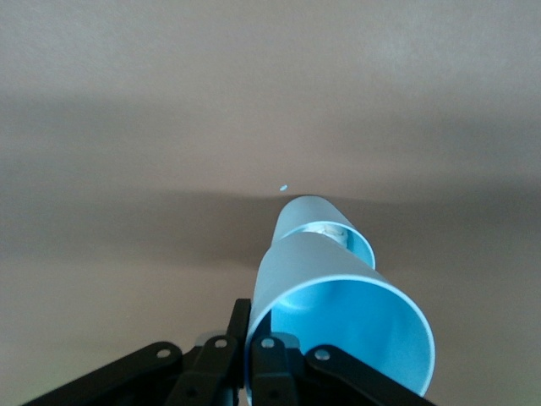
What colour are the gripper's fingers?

Black

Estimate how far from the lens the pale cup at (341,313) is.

201 mm

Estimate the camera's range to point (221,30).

247 mm

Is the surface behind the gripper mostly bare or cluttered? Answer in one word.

Bare

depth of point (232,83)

261 mm

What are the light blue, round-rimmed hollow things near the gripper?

Cups

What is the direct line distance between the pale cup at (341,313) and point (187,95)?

202 mm

